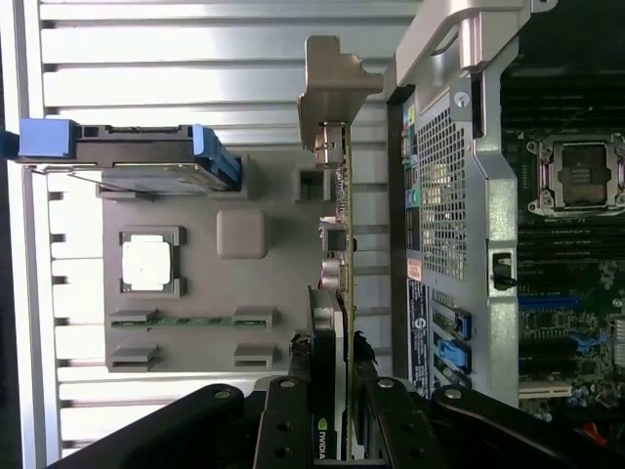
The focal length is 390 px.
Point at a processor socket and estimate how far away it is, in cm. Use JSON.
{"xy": [580, 166], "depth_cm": 35.2}
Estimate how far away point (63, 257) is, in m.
0.365
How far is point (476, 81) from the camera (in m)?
0.217
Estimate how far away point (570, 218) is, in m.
0.354
